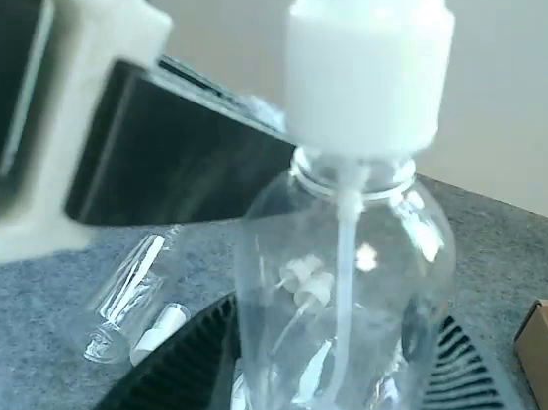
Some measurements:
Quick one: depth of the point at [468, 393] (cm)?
8.1 centimeters

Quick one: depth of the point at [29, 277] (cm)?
32.2 centimeters

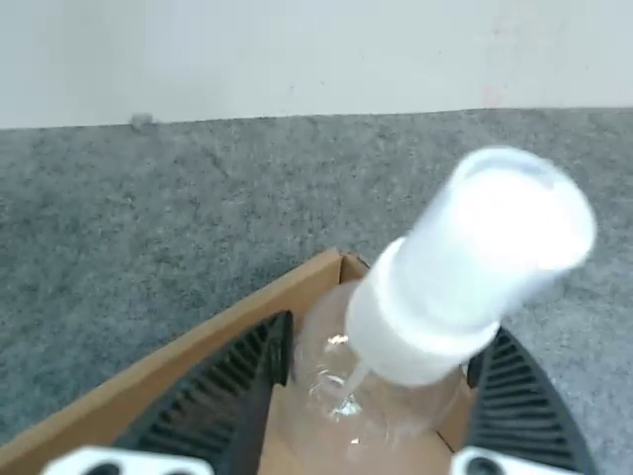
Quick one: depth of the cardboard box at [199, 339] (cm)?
15.0 centimeters

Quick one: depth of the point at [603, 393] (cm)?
19.1 centimeters

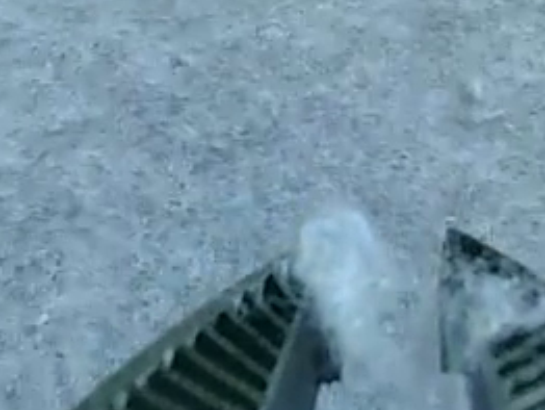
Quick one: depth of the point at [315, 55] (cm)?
24.3 centimeters

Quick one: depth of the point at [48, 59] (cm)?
25.6 centimeters

